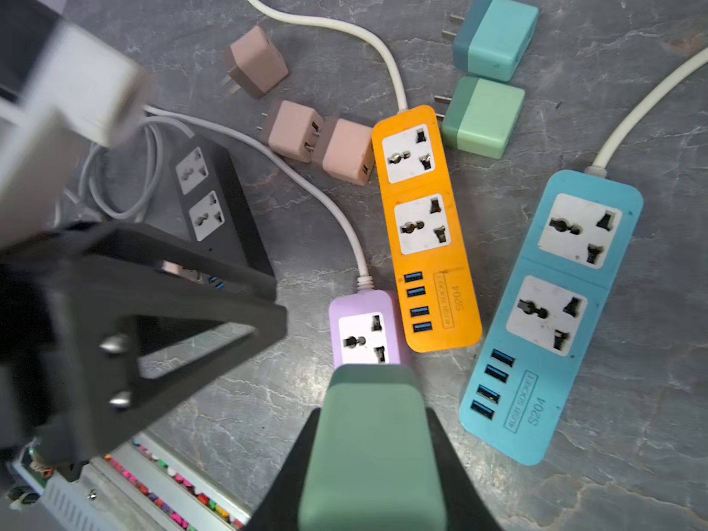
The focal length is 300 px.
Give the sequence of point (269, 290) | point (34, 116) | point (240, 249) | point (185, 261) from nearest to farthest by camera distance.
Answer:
point (34, 116) → point (185, 261) → point (269, 290) → point (240, 249)

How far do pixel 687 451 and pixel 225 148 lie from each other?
0.416 meters

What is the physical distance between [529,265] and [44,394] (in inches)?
8.79

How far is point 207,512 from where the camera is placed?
0.284m

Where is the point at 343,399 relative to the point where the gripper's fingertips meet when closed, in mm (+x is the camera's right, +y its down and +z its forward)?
(-7, -16, -20)

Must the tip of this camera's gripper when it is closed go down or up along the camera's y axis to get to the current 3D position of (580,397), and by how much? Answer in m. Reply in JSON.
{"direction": "down", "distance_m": 0.030}

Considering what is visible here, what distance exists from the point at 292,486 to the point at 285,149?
0.793 ft

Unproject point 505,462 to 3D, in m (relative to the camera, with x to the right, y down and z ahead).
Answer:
(0.100, 0.121, 0.195)

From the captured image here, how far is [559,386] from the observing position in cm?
16.2

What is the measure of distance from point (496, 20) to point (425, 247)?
0.513 feet

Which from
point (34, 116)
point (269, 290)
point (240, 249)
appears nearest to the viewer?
point (34, 116)

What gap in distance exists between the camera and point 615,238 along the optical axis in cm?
15.8

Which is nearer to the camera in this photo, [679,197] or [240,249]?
[679,197]

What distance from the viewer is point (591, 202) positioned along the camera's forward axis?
0.538ft

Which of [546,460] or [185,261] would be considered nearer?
[185,261]

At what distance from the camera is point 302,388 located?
0.257m

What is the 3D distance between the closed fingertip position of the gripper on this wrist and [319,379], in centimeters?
16.5

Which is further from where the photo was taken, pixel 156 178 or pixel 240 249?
pixel 156 178

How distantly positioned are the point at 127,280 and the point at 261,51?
0.792 feet

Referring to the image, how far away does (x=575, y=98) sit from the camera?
0.649 ft

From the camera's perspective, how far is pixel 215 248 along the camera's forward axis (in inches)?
10.65

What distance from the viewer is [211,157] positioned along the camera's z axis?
288mm

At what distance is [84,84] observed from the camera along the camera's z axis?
10.2cm

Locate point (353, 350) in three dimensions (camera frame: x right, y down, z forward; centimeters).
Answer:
(0.0, 5.5, 21.1)

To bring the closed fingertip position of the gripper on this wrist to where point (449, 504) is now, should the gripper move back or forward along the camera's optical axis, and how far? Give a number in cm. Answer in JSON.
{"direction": "back", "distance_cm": 3.5}

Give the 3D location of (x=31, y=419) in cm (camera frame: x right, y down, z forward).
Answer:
(-10.6, 4.7, 10.6)

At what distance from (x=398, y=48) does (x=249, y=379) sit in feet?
1.007
